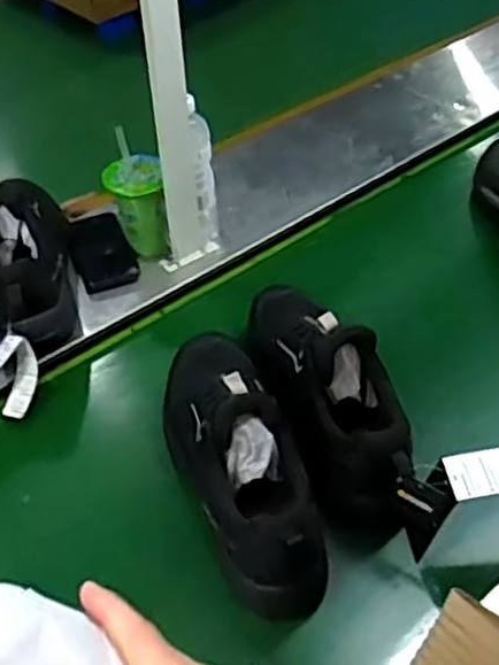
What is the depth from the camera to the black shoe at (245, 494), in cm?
84.4
